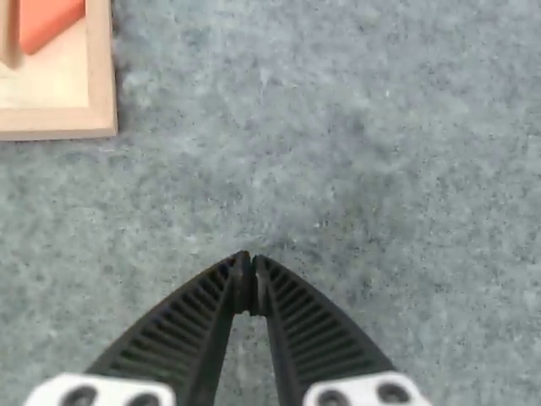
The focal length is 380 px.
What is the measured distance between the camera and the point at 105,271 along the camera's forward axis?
142 mm

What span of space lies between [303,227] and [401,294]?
0.05m

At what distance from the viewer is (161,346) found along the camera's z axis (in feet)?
0.28

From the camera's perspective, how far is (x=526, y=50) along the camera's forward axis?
0.23 metres

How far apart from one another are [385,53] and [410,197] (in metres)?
0.08

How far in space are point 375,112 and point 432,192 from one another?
0.05 meters

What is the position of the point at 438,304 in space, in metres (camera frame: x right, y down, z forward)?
(0.072, 0.045, 0.173)

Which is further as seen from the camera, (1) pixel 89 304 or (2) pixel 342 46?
(2) pixel 342 46

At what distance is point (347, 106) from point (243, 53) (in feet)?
0.19

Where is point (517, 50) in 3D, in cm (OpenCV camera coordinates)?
(14.5, -9.3, 23.2)

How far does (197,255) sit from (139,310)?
0.03 meters

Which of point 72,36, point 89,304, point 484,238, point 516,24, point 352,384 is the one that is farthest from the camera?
point 516,24

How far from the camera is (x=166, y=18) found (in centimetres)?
17.7

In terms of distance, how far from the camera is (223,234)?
15.6 centimetres

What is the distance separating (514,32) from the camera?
0.771 feet

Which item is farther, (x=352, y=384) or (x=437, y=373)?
(x=437, y=373)

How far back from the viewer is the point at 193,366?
0.08 m

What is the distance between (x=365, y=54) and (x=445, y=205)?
3.45 inches

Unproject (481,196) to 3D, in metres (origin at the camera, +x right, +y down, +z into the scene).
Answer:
(0.103, -0.003, 0.195)

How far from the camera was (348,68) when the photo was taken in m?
0.20

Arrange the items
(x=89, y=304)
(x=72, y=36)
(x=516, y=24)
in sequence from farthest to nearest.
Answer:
(x=516, y=24) > (x=72, y=36) > (x=89, y=304)

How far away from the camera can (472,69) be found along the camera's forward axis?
0.22m

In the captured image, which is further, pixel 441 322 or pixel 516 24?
pixel 516 24
